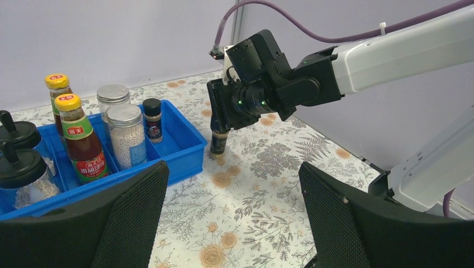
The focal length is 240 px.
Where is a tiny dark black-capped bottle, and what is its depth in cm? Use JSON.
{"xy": [152, 103], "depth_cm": 53.5}
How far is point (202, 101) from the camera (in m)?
0.785
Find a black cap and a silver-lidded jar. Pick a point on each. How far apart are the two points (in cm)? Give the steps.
Black cap: at (23, 167), depth ≈ 34.8 cm
Silver-lidded jar: at (124, 114), depth ≈ 41.7 cm
Offset in the image plane ≈ 14.3 cm
Depth offset = 41.7 - 34.8 = 6.9 cm
Total distance = sqrt(offset in the image plane^2 + depth offset^2) = sqrt(14.3^2 + 6.9^2) = 15.9 cm
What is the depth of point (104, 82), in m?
0.745
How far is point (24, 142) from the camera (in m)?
0.395
